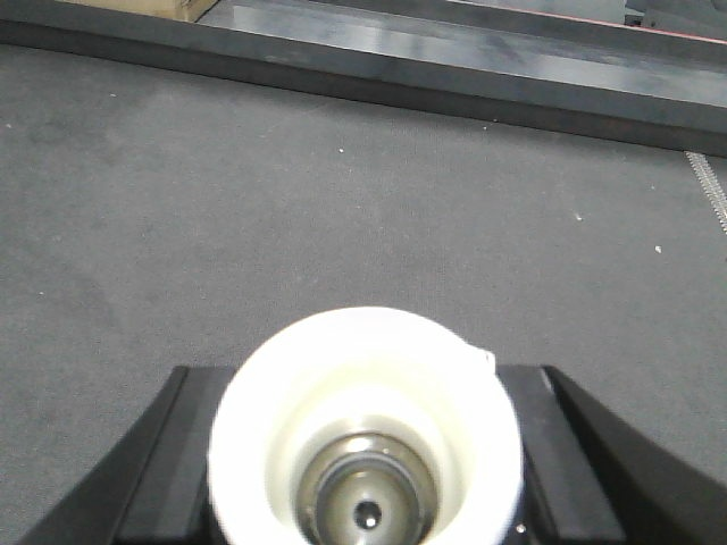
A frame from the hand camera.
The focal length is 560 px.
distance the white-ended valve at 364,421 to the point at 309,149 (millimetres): 659
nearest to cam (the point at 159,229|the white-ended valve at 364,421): white-ended valve at 364,421
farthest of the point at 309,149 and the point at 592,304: point at 309,149
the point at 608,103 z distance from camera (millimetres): 802
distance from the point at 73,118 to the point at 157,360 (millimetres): 402
